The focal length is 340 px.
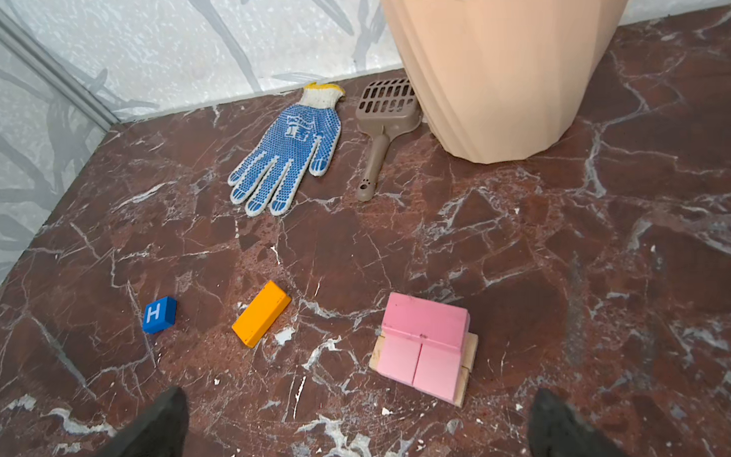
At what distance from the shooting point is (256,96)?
0.576 metres

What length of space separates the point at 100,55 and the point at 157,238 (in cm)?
40.1

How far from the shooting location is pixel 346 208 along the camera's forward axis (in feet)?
1.291

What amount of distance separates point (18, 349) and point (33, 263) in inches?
5.92

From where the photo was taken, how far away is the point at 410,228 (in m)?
0.355

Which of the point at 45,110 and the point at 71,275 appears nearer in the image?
the point at 71,275

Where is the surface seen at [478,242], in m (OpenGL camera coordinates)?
(0.106, -0.011, -0.325)

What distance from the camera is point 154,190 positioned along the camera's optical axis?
1.741 ft

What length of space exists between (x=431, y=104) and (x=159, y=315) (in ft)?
1.188

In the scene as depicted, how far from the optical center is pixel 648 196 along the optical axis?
0.299 meters

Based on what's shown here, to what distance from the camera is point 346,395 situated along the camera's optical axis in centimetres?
29.5

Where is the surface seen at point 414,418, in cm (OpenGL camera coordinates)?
(3.7, -13.6, -27.2)

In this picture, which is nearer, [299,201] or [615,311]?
[615,311]

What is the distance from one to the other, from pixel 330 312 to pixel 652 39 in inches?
17.60

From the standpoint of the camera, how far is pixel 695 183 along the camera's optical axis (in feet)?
0.962

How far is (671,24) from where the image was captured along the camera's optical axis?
1.240ft

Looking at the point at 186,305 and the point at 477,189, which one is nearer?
the point at 477,189

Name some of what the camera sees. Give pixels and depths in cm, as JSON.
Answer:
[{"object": "wood block tower", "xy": [424, 346], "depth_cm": 26.5}]
